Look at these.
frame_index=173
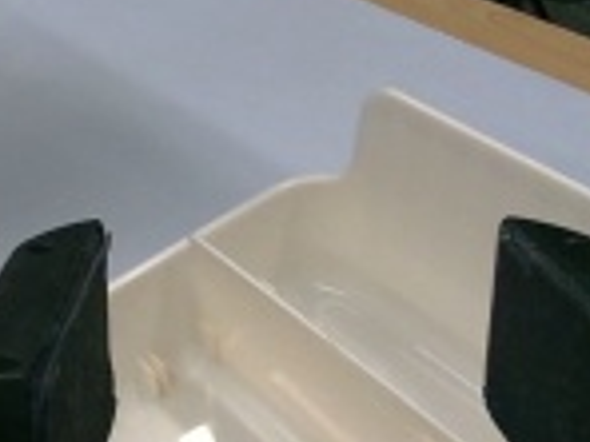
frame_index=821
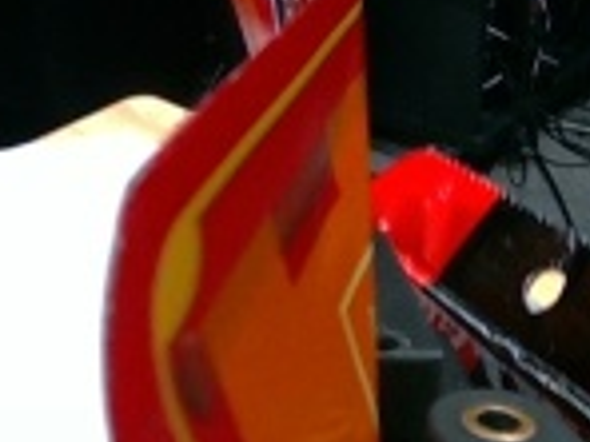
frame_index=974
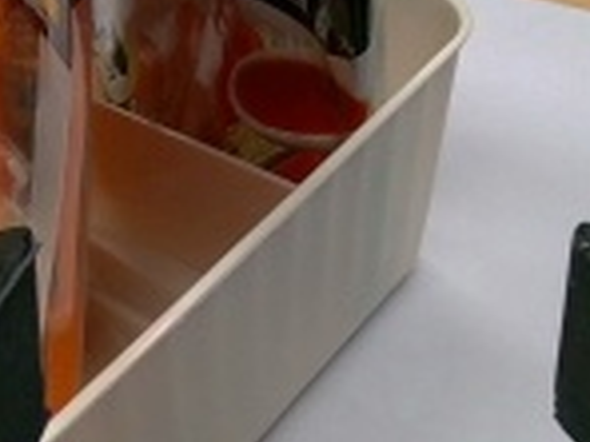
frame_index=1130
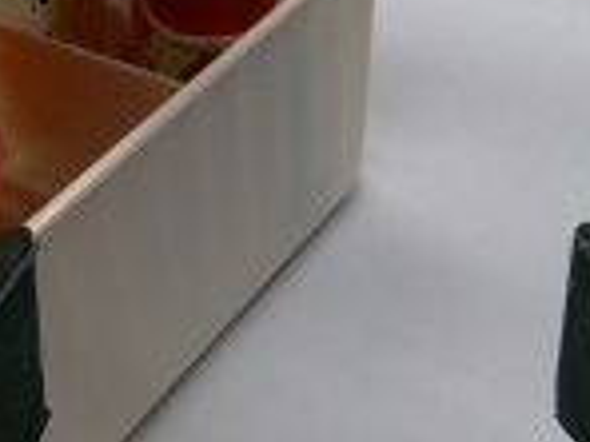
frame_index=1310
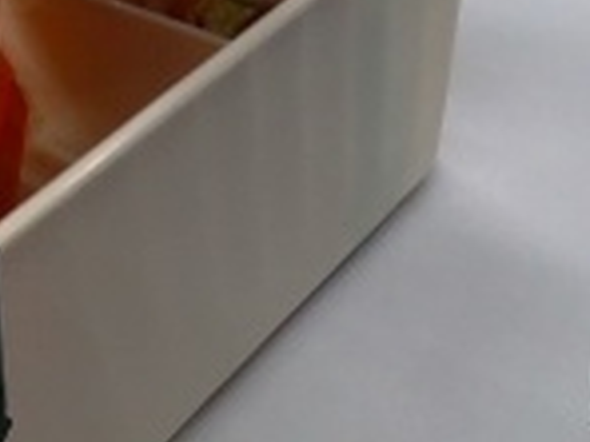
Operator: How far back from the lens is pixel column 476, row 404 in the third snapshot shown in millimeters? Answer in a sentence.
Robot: That's 256 millimeters.
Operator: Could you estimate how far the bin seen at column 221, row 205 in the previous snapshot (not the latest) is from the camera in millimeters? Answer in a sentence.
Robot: Its depth is about 202 millimeters.
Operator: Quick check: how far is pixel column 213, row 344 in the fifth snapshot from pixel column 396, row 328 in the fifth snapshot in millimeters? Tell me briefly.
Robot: Straight line: 53 millimeters.
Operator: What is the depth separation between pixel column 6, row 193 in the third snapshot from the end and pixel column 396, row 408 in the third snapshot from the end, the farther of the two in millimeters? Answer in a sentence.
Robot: Depth difference is 132 millimeters.
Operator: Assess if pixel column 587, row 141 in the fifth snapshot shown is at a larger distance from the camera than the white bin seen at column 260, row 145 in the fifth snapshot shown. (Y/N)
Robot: Y
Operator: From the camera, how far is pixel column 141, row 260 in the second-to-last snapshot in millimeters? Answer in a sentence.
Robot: It's roughly 181 millimeters from the lens.
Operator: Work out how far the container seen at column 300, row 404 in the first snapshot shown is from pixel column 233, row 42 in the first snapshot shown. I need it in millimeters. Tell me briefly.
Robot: Roughly 254 millimeters in a straight line.
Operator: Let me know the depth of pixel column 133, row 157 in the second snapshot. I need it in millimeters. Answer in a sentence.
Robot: It's roughly 666 millimeters from the lens.
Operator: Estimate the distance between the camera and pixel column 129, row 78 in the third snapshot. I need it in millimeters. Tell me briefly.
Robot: Maybe 281 millimeters.
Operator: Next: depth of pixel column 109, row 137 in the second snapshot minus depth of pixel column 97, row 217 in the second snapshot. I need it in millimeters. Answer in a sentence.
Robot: Pixel column 109, row 137 in the second snapshot sits 100 millimeters further back.
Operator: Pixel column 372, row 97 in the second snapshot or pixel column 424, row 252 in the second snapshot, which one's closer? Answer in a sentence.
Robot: The closer one is pixel column 424, row 252 in the second snapshot.
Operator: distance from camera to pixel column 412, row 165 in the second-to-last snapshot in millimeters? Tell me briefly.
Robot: 291 millimeters.
